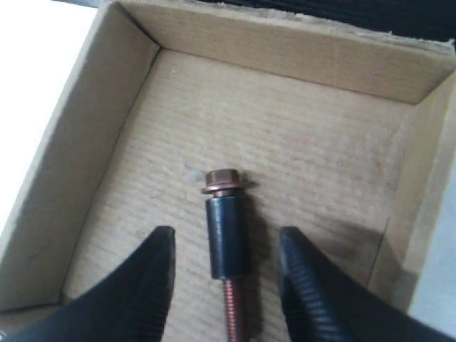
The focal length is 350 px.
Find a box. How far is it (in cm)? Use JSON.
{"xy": [85, 142], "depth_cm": 18.0}
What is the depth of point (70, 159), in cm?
17.5
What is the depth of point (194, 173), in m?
0.18
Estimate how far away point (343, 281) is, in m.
0.08
